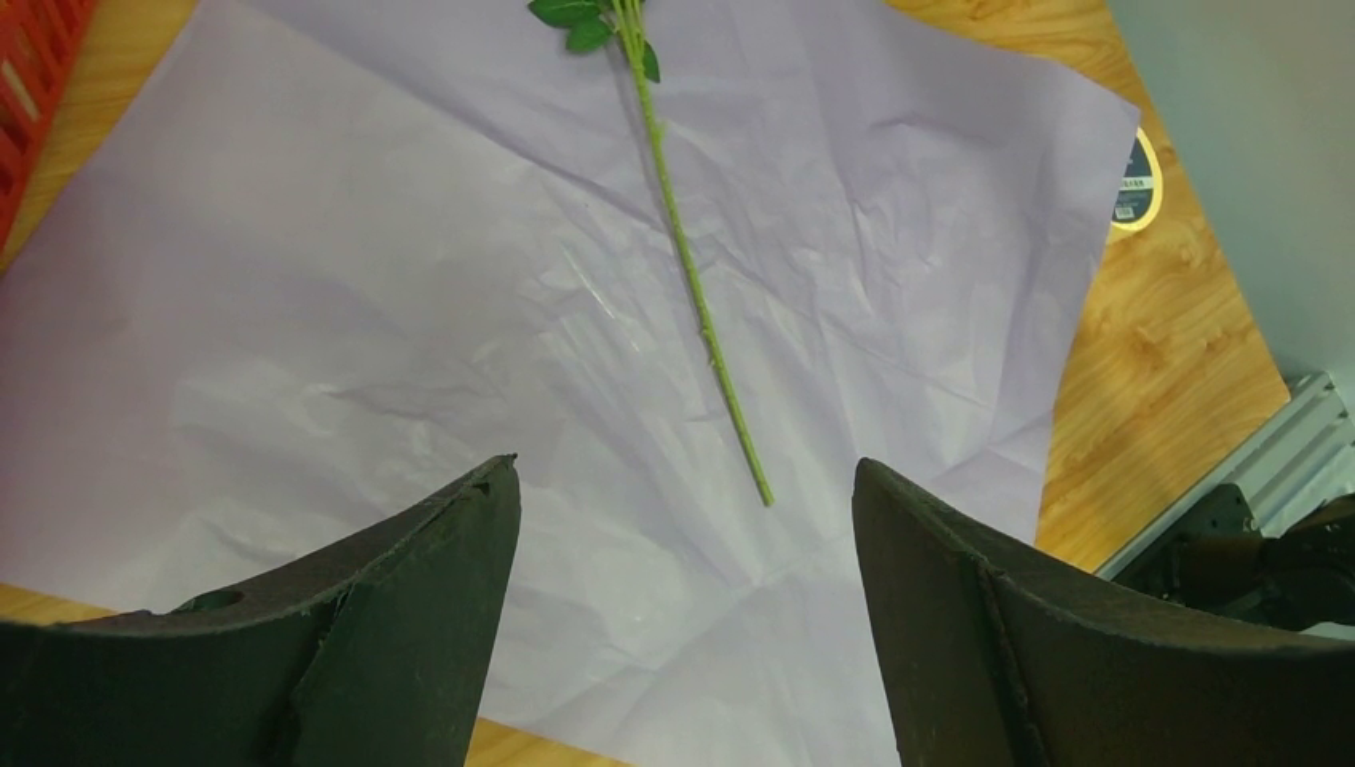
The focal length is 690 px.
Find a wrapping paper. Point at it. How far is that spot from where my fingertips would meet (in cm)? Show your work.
Where the fingertips would meet: pixel (683, 471), depth ≈ 14.9 cm
Wrapping paper: pixel (345, 294), depth ≈ 33.1 cm
Ahead = object depth - fingertip depth = 33.1 - 14.9 = 18.2 cm
Right of the fingertips ≈ -16.4 cm
Down from the fingertips ≈ -6.3 cm
Distance = √(ahead² + right² + down²) = √(18.2² + (-16.4)² + (-6.3)²) = 25.3 cm
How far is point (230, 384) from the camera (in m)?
0.306
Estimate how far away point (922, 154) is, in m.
0.490
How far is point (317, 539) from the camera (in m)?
0.308
